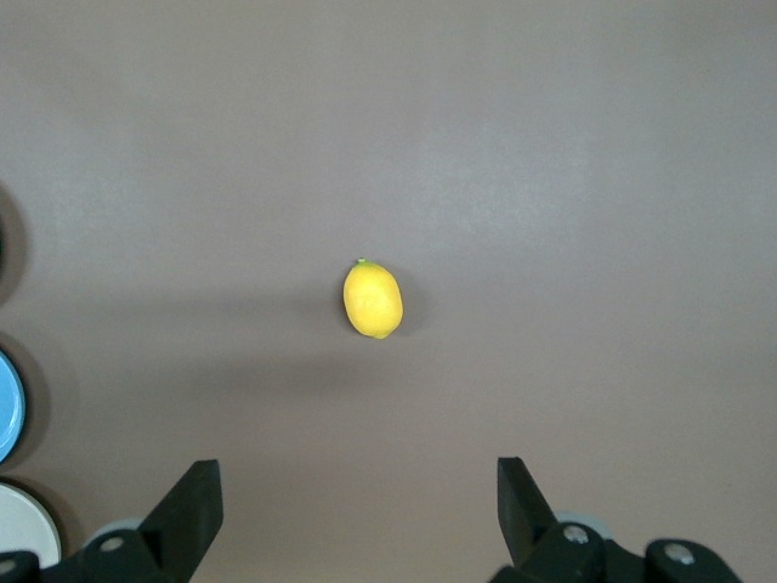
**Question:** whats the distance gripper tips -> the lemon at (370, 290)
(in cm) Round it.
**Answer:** 36

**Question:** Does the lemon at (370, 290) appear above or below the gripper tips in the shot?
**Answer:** above

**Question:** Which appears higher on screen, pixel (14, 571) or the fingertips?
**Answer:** the fingertips

